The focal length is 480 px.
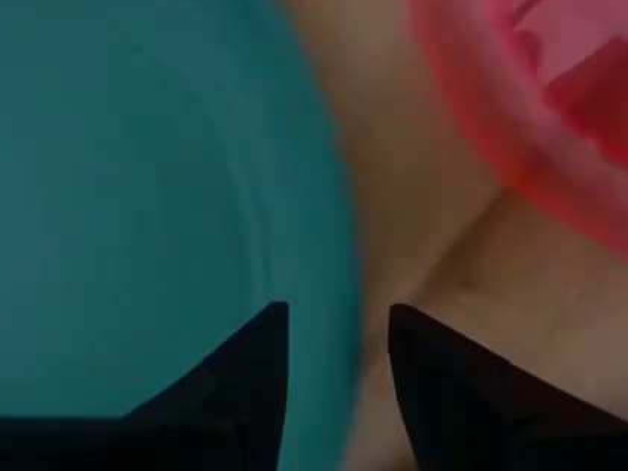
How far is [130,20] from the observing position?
122mm

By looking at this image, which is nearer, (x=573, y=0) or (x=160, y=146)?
(x=573, y=0)

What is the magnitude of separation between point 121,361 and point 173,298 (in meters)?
0.028

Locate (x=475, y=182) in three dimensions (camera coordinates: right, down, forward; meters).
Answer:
(0.037, -0.012, 0.113)

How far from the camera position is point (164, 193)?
0.431 feet

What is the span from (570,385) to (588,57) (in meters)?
0.076

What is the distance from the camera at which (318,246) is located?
0.126 m

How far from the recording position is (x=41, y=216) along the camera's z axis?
0.460 feet

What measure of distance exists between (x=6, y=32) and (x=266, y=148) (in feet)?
0.262

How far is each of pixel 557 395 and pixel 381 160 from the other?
67mm

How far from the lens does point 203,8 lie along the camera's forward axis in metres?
0.118

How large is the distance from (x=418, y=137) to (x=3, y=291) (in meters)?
0.133

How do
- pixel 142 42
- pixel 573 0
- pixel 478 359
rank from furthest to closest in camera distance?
1. pixel 142 42
2. pixel 573 0
3. pixel 478 359

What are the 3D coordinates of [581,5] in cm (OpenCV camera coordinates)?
(5.4, -4.7, 10.0)

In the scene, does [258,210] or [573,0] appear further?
[258,210]

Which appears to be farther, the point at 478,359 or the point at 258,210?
the point at 258,210

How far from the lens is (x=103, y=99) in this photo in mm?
129

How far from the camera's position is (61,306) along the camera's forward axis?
0.145 meters

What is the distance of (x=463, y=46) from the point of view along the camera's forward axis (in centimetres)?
10.6

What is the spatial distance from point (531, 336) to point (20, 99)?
151 millimetres

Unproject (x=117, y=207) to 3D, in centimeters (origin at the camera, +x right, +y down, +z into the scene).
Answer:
(-5.6, -0.8, 13.5)

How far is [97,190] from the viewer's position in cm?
13.5

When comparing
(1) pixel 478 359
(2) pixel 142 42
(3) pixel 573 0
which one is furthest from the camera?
(2) pixel 142 42
